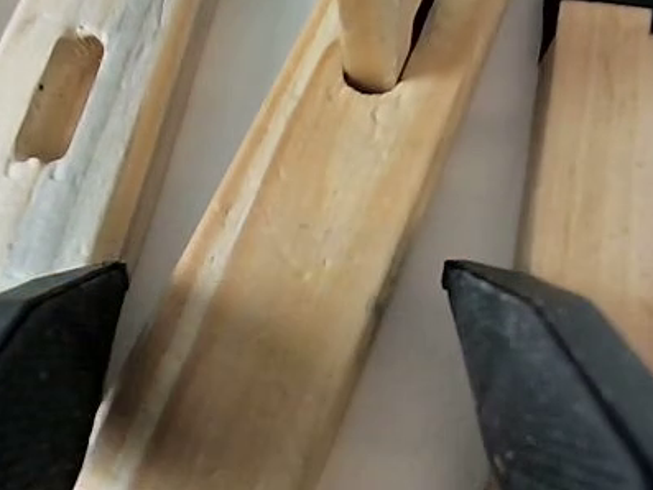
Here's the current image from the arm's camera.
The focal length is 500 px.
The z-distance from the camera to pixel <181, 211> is 12 centimeters.
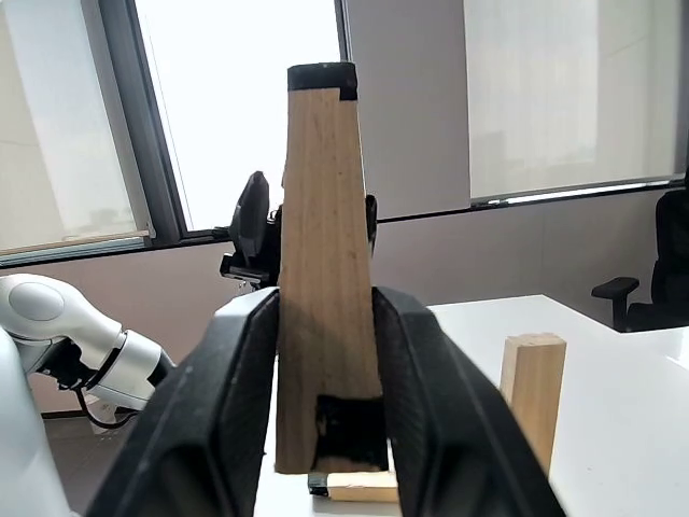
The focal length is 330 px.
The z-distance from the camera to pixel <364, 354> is 10 centimeters.
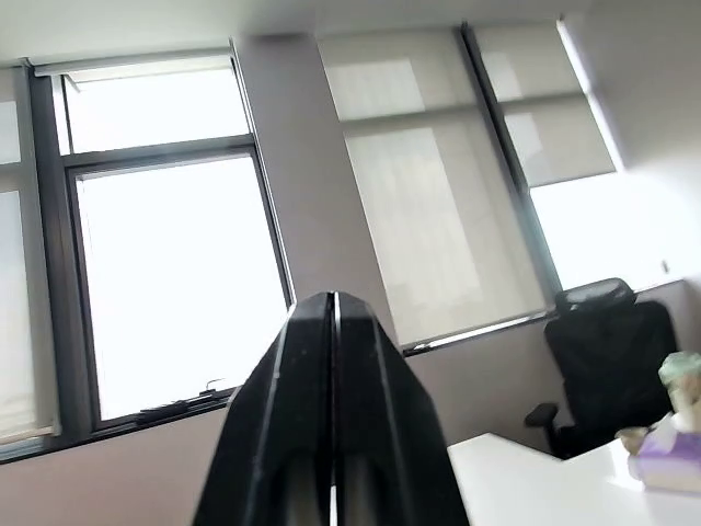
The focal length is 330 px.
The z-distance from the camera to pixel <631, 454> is 71 centimeters.
